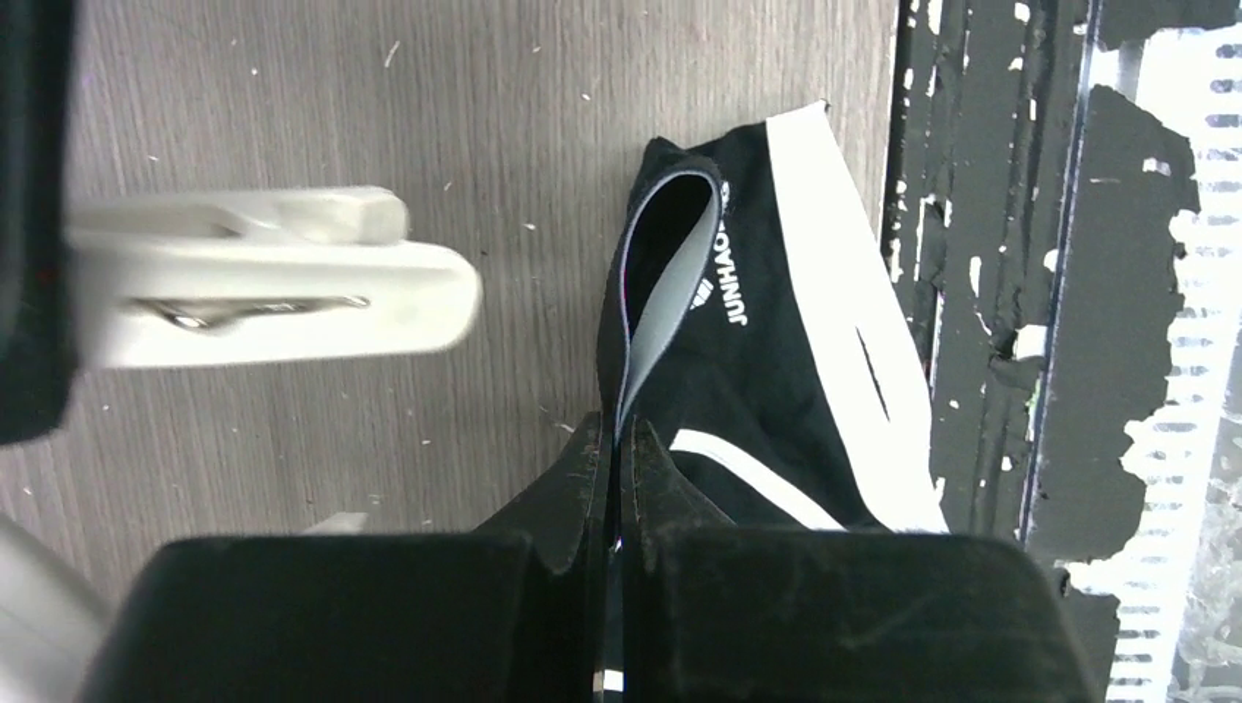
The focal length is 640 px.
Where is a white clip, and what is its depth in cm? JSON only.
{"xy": [248, 277], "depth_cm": 6.5}
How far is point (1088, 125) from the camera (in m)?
0.215
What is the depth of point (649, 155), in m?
0.223
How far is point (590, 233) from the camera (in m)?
0.232
